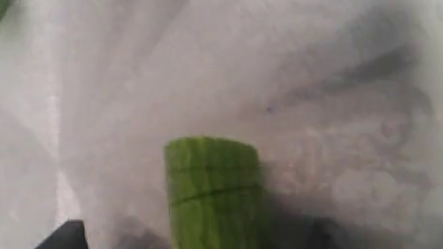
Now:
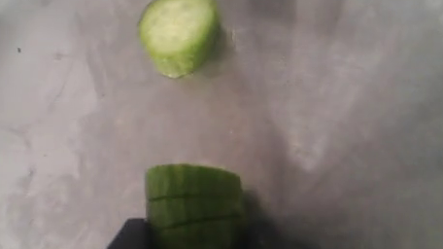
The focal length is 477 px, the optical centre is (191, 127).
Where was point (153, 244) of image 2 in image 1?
on the gripper
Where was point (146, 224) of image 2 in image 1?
on the gripper
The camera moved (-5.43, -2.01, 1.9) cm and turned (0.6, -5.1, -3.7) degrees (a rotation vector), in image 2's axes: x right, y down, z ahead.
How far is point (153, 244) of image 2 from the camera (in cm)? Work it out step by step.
Same point in image 1: it moves with the camera, so can't triangulate
Depth ≈ 10.8 cm
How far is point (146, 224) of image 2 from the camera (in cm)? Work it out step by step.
Same point in image 1: it moves with the camera, so can't triangulate
Depth ≈ 11.2 cm
